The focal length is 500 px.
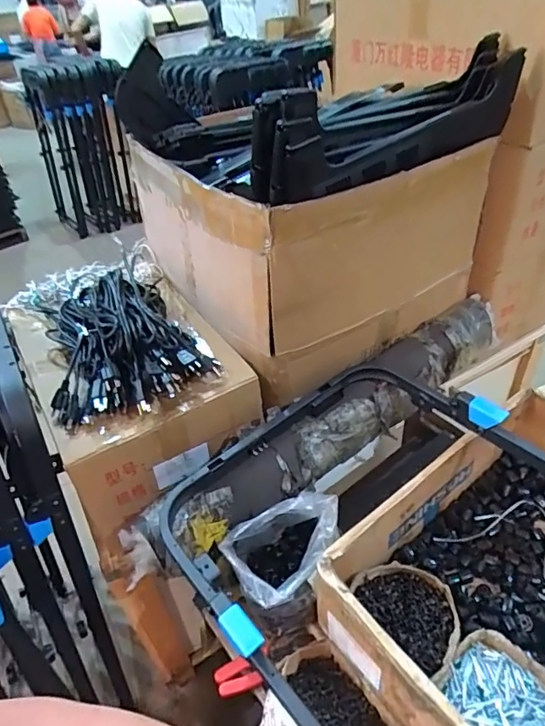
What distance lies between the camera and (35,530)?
0.766 metres

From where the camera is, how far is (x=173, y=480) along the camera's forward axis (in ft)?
2.887

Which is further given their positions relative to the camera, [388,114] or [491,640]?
[388,114]

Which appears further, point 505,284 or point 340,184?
point 505,284

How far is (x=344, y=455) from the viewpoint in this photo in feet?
2.861

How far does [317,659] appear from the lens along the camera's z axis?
0.729 m

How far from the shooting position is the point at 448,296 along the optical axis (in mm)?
1076

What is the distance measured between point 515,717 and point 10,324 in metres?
1.099

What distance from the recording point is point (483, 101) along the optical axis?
0.827 meters

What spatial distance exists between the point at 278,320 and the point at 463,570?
0.512 meters

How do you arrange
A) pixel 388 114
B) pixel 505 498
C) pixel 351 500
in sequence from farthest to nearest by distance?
pixel 351 500 → pixel 505 498 → pixel 388 114

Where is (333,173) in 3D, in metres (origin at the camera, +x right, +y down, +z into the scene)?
(0.088, -0.275, 0.722)

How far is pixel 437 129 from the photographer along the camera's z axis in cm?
80.0

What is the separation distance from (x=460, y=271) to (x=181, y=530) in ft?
2.505

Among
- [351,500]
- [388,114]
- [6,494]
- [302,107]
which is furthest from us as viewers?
[351,500]

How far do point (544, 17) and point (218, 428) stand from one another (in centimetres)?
84.0

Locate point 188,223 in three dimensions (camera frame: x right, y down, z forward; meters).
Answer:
(-0.159, -0.262, 0.935)

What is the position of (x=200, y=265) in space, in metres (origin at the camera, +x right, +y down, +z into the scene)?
(-0.139, -0.190, 0.963)

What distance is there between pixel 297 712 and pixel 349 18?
4.166 feet

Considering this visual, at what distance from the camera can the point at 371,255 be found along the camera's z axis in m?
0.830

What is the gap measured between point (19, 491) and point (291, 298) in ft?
1.657

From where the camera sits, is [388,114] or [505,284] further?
[505,284]

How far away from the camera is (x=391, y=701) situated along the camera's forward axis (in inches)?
25.49
